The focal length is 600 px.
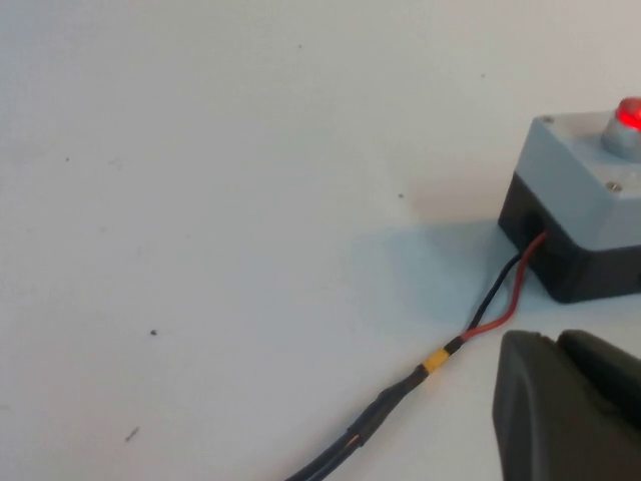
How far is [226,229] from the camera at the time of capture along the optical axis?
34.9 cm

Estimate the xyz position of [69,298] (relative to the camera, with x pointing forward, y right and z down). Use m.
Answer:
(0.302, -0.121, 0.024)

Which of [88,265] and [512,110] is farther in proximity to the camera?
[512,110]

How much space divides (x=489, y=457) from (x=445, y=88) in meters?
0.330

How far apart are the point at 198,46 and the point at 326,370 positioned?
1.166 feet

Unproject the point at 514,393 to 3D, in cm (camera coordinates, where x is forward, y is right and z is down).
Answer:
(10.5, 3.4, 2.5)

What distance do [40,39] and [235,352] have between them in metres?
0.383

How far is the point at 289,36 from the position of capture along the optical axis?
0.551 metres

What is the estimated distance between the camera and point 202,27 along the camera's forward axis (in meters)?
0.555

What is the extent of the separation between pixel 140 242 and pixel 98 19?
0.316 m

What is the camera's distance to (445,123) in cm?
45.5

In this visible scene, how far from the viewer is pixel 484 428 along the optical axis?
258 millimetres

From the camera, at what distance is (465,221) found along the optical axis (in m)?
0.368

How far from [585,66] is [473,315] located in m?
0.339

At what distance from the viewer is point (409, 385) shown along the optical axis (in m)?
0.267

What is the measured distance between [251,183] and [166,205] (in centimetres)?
5.6

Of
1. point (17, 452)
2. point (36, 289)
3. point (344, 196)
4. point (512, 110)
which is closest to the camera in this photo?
point (17, 452)

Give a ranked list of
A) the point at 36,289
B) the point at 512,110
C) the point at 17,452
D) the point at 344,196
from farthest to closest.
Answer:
1. the point at 512,110
2. the point at 344,196
3. the point at 36,289
4. the point at 17,452

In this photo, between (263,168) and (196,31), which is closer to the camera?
(263,168)

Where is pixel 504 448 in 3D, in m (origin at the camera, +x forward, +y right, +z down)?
(0.111, 0.035, 0.036)

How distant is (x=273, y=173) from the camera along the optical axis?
0.394m

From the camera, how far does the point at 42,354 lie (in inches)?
10.80
